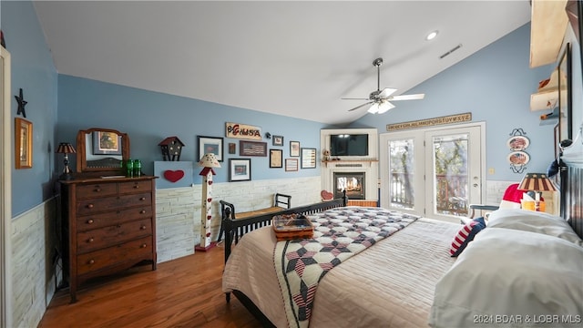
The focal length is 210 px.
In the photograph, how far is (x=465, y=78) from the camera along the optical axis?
3627mm

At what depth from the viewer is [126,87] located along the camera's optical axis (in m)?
2.67

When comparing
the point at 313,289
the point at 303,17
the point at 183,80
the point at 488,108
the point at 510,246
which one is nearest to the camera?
the point at 510,246

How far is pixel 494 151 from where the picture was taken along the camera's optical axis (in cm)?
339

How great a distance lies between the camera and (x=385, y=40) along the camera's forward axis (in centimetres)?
278

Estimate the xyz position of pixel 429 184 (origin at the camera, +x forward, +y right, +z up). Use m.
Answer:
(4.04, 2.67, -0.40)

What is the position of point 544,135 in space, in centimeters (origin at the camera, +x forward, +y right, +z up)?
(293, 356, 40)

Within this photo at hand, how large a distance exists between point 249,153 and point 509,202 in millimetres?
3932

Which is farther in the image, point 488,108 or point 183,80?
point 488,108

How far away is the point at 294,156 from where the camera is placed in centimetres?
461

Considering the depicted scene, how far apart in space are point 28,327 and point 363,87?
475 centimetres

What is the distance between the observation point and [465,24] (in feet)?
9.26

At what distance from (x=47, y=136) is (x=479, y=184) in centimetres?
578

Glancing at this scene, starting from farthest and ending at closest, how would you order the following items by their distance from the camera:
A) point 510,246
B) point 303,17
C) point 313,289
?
point 303,17
point 313,289
point 510,246

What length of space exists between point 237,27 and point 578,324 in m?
2.85

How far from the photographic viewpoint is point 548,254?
0.75 meters

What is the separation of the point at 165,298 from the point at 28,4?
268cm

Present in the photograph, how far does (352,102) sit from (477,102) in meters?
2.04

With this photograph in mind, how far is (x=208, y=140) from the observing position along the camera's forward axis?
132 inches

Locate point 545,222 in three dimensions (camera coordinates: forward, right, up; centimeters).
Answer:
(112, 136, -31)

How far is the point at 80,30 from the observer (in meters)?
1.95

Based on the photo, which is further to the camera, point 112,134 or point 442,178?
point 442,178

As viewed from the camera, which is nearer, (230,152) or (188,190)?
(188,190)
